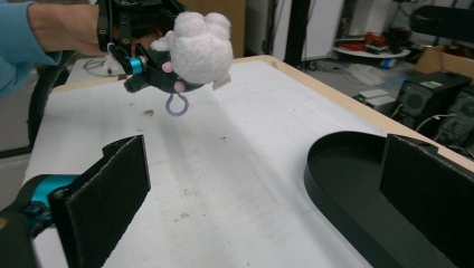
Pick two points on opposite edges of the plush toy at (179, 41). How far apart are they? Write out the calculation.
Physical size ≈ 6.2 cm
Opposite edges: (179, 15), (179, 92)
Apparent size = 92 − 15 = 77 px
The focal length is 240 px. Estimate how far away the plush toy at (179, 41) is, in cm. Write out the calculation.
Distance = focal length × physical size ÷ apparent size = 240 × 6.2 ÷ 77 = 19.3 cm
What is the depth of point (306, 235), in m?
0.243
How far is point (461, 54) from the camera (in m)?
2.106
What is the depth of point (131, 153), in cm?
8.1
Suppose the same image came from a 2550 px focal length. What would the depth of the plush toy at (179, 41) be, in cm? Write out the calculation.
Distance = focal length × physical size ÷ apparent size = 2550 × 6.2 ÷ 77 = 205.3 cm
